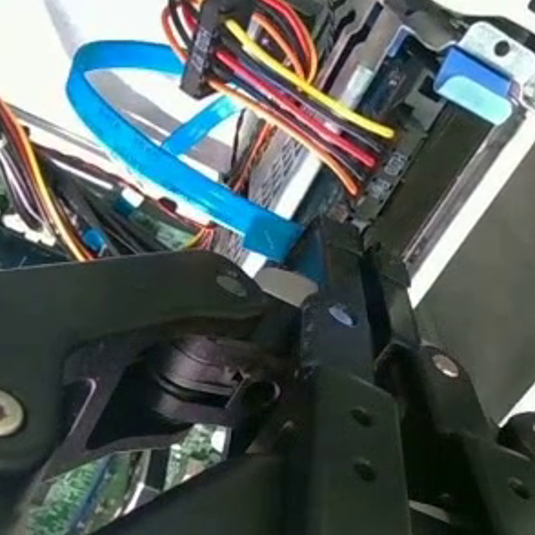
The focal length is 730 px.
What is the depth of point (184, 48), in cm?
16.6
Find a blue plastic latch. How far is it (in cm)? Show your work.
Location: (468, 82)
Endpoints: (441, 68), (512, 105)
Span in the image = √((512 − 441)² + (105 − 68)²) = 80 px
Actual span ≈ 1.7 cm
Distance = focal length × actual span / span in the image = 730 × 1.7 / 80 = 15.5 cm
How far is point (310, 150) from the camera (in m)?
0.164
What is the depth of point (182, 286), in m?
0.104
